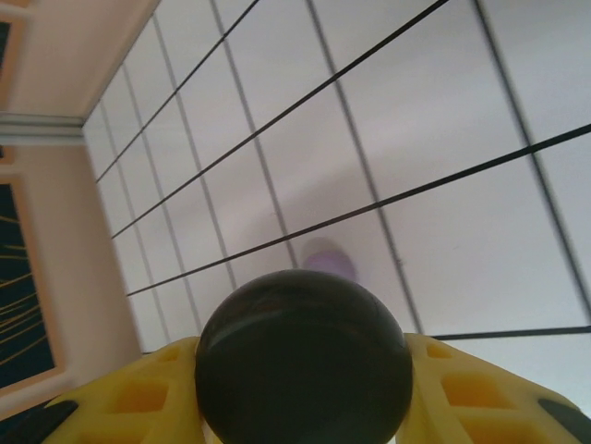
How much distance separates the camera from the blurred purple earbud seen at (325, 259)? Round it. About 28 centimeters from the camera.
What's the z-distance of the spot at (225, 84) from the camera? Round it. Somewhere near 36 centimeters.
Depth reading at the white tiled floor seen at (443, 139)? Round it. I'd say 23 centimeters.
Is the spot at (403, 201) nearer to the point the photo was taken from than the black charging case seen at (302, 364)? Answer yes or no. no
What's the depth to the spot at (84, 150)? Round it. Somewhere near 69 centimeters.
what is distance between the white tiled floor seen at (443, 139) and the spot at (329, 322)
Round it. roughly 19 centimeters
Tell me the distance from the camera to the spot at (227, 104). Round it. Estimated at 36 centimeters.
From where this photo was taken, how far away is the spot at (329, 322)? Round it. It's 7 centimeters away.
